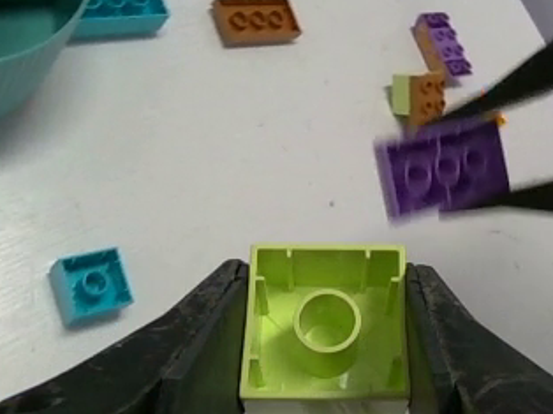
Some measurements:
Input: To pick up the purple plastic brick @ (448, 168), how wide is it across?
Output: 3.5 centimetres
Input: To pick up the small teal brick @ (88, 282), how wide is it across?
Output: 3.5 centimetres
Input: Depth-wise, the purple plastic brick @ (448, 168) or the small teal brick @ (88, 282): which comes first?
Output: The purple plastic brick
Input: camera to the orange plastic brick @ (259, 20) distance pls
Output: 50.7 centimetres
